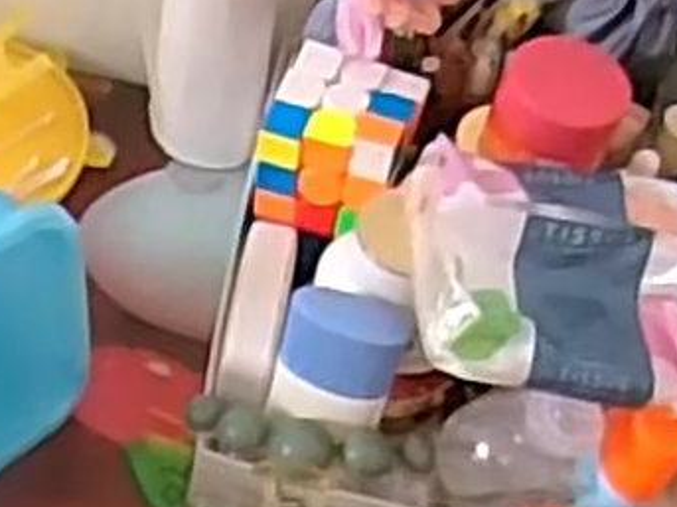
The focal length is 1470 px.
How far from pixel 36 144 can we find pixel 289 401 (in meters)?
0.21

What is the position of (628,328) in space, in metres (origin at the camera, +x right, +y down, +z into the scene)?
(0.102, 0.026, 0.539)

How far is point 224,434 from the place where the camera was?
0.57 metres

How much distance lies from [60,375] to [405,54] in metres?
0.20

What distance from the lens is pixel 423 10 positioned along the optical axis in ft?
1.96

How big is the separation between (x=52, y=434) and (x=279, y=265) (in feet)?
0.41

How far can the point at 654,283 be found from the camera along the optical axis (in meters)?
0.54

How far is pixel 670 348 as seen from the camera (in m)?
0.54

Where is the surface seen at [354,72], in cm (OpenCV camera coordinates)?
(0.6, -7.5, 60.7)

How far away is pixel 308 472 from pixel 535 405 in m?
0.09

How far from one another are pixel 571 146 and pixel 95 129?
26.4 centimetres

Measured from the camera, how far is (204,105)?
69.0 cm

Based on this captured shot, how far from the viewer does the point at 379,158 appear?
0.58 meters

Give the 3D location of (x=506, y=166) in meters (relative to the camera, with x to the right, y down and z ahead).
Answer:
(0.063, -0.033, 0.568)

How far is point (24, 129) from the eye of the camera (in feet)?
2.32

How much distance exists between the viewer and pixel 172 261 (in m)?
0.71

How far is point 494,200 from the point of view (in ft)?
1.75
